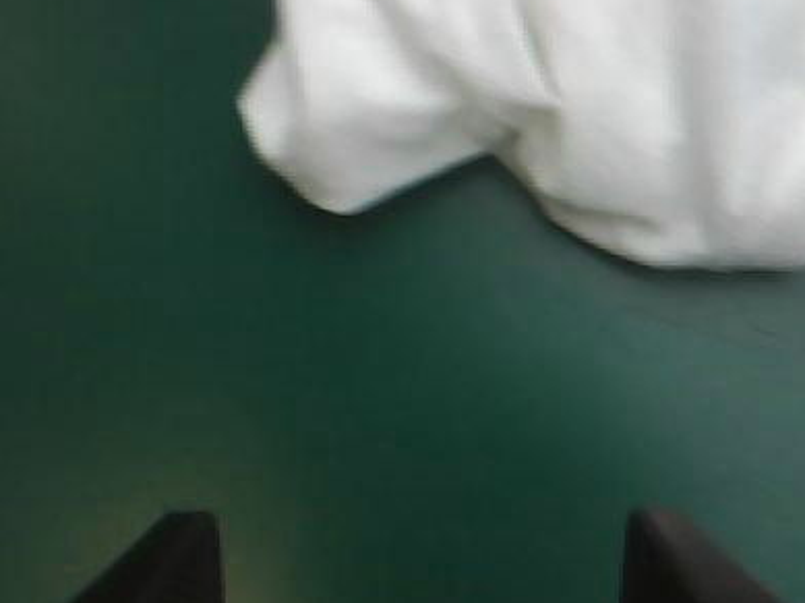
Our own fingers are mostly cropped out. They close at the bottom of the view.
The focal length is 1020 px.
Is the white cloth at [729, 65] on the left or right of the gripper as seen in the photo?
right
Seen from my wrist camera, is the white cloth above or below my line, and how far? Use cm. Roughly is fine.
3cm up
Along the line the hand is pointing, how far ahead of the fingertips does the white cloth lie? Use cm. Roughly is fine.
20cm
